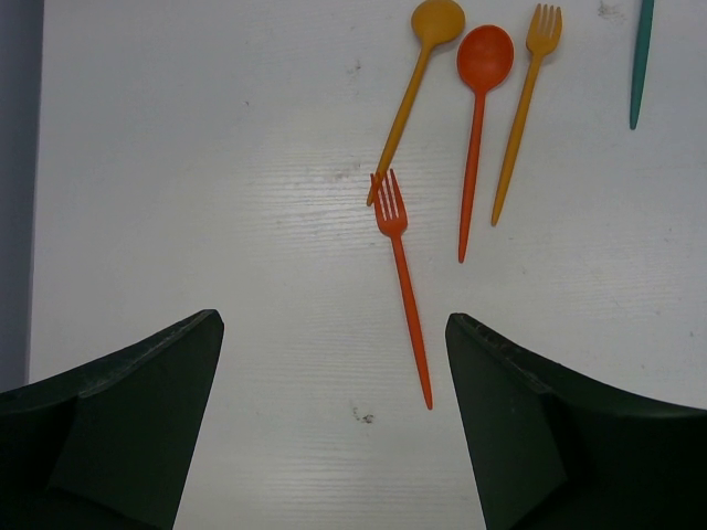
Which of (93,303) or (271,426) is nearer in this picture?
(271,426)

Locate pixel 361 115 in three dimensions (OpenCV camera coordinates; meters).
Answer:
(0.010, -0.123, 0.339)

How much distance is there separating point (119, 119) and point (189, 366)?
12.96 inches

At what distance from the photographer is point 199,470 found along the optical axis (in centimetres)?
32.8

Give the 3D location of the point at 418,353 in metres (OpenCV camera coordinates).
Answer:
(0.050, 0.059, 0.313)

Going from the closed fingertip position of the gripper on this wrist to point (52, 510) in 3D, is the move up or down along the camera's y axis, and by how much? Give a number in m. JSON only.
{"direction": "down", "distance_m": 0.022}

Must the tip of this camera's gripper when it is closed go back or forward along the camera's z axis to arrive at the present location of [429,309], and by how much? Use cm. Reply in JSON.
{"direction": "forward", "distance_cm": 16.8}

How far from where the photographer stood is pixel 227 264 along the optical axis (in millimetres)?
341

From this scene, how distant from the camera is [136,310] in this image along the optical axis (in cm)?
34.8

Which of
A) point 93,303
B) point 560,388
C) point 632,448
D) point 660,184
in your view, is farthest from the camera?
point 93,303

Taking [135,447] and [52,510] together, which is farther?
[135,447]

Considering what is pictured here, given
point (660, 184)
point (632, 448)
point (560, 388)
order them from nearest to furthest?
point (632, 448), point (560, 388), point (660, 184)

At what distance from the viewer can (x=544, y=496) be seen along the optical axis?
77 mm

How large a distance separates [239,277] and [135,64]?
21.3cm

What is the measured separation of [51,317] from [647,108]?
495mm

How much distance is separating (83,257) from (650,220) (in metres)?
0.441

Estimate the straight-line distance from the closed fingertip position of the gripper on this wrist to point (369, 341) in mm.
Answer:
176

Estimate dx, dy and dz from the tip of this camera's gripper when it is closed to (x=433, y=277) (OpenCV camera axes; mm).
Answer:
(68, -13, 169)

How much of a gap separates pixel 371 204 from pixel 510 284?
0.118 meters

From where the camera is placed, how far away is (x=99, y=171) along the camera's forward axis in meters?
0.366

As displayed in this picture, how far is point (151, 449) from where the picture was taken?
100mm

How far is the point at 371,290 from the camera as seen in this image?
32.4 cm

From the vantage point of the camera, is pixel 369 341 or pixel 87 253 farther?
pixel 87 253

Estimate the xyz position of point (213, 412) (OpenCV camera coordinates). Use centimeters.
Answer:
(-10.4, 10.8, 33.1)

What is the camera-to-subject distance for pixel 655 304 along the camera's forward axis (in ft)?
0.972

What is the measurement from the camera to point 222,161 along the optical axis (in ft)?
1.151

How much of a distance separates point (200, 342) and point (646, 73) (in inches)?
14.22
